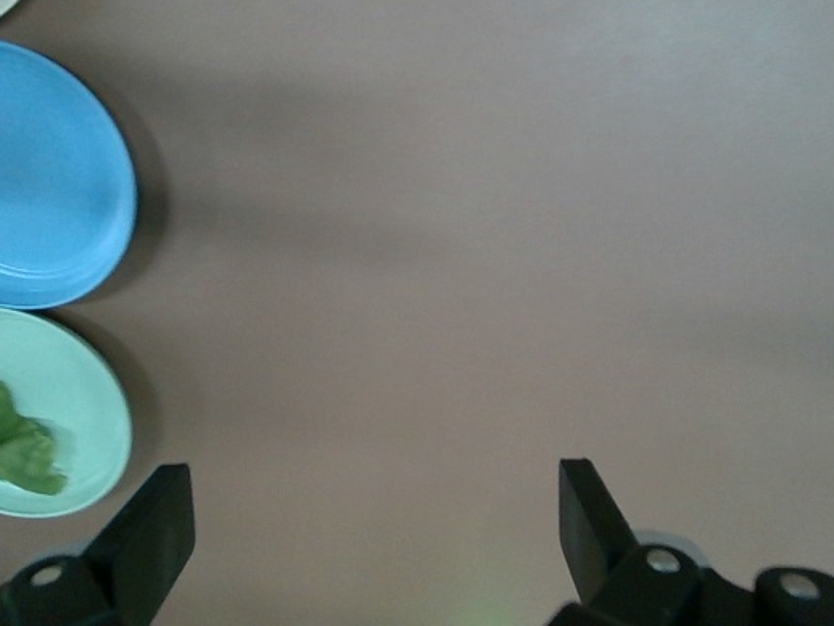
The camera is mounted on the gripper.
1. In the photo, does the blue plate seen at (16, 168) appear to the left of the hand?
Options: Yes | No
Yes
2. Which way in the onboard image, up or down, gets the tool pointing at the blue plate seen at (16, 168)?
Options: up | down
up
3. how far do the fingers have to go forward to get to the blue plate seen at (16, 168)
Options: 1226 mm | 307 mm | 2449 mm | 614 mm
307 mm
